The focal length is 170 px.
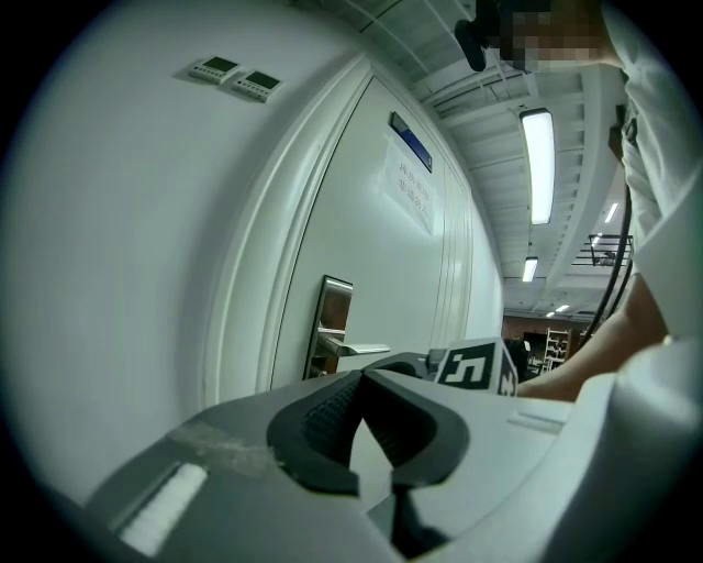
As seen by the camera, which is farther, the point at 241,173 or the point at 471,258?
the point at 471,258

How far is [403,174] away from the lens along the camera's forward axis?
474mm

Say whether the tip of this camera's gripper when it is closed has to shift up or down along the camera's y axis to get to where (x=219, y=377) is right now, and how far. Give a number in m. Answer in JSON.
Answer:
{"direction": "down", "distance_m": 0.081}

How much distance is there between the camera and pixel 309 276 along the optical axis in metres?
0.296

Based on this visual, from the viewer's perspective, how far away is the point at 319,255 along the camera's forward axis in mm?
307

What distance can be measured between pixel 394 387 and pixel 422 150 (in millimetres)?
823

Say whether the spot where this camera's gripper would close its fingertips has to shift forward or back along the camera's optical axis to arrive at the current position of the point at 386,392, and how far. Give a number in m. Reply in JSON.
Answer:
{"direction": "back", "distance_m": 0.038}

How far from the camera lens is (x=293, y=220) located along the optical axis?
0.266m

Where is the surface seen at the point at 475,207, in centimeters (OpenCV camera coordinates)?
(93.7, -59.1, 105.8)

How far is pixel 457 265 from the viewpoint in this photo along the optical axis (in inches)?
29.69

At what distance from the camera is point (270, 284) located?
24.4 cm

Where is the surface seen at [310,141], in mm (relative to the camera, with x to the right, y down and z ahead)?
(-86, -277, 260)

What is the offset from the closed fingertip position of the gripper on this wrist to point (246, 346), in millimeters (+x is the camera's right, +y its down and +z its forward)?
(-170, 42, 105)

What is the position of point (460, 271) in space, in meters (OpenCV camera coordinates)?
(0.559, -0.064, 0.786)

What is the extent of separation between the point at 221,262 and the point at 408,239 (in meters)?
0.465

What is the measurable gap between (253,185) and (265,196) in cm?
2.7

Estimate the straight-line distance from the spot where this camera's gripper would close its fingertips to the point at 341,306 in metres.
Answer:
0.224

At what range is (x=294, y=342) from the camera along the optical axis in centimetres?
28.0

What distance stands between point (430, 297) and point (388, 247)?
0.277 meters

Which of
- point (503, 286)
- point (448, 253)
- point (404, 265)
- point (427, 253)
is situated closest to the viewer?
point (404, 265)

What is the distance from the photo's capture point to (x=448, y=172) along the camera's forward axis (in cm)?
73.7

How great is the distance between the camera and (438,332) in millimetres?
639

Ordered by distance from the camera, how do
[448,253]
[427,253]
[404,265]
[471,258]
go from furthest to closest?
[471,258]
[448,253]
[427,253]
[404,265]

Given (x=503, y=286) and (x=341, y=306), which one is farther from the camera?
(x=503, y=286)

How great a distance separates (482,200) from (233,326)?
205.8 centimetres

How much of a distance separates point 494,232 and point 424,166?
181.9cm

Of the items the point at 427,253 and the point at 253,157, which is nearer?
the point at 253,157
